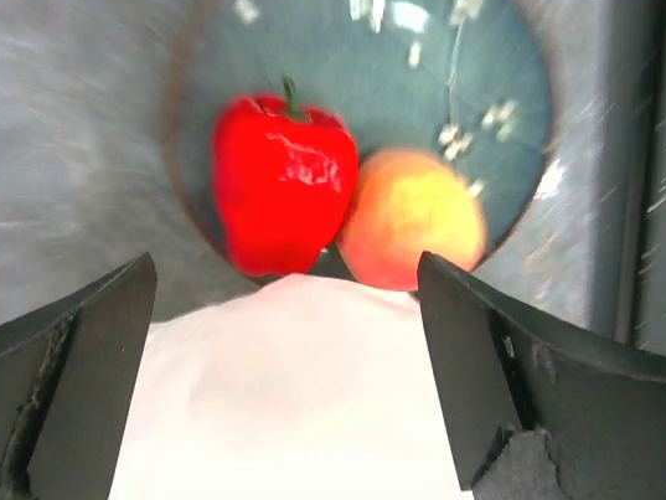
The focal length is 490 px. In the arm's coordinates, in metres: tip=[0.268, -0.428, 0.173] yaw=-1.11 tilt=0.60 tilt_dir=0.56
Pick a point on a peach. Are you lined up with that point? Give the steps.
Peach: pixel (412, 207)
Spot straight below the gripper: (299, 192)
Offset right in the picture ≈ 0.055 m
Offset up in the picture ≈ -0.009 m
Picture right, in the arm's axes = (cos(yaw), sin(yaw)) = (cos(-1.11), sin(-1.11)) = (0.445, -0.896)
Picture up, in the arm's axes = (-sin(yaw), cos(yaw)) = (0.896, 0.445)
Move = offset right * picture right + offset up * picture up = 0.055 * (0.445, -0.896) + (-0.009) * (0.896, 0.445) = (0.016, -0.053) m
Goal = tip + move = (0.268, -0.428) + (0.016, -0.053) = (0.284, -0.481) m
Length of the move = sqrt(0.016^2 + (-0.053)^2) = 0.055 m
Lined up (within 0.02 m)? 0.055 >= 0.02, so no
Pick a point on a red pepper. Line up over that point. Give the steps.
Red pepper: pixel (285, 158)
Spot straight below the gripper: (299, 192)
Offset right in the picture ≈ -0.006 m
Offset up in the picture ≈ 0.017 m
Picture right, in the arm's axes = (cos(yaw), sin(yaw)) = (cos(-1.11), sin(-1.11)) = (0.445, -0.896)
Picture up, in the arm's axes = (-sin(yaw), cos(yaw)) = (0.896, 0.445)
Move = offset right * picture right + offset up * picture up = -0.006 * (0.445, -0.896) + 0.017 * (0.896, 0.445) = (0.013, 0.013) m
Goal = tip + move = (0.268, -0.428) + (0.013, 0.013) = (0.281, -0.415) m
Length of the move = sqrt(0.013^2 + 0.013^2) = 0.018 m
Lined up before moving (within 0.02 m)? 0.018 < 0.02, so yes
